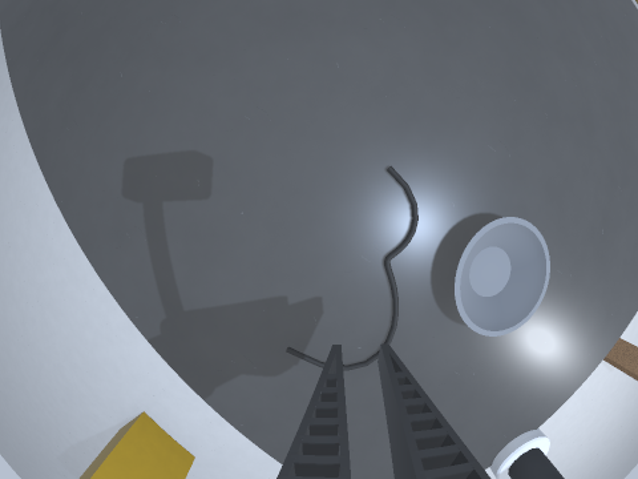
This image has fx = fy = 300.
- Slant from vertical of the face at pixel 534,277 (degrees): 38
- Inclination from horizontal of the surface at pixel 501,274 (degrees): 1
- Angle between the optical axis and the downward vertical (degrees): 6
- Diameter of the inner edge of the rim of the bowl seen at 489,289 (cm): 9.4
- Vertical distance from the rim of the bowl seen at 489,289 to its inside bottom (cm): 2.8
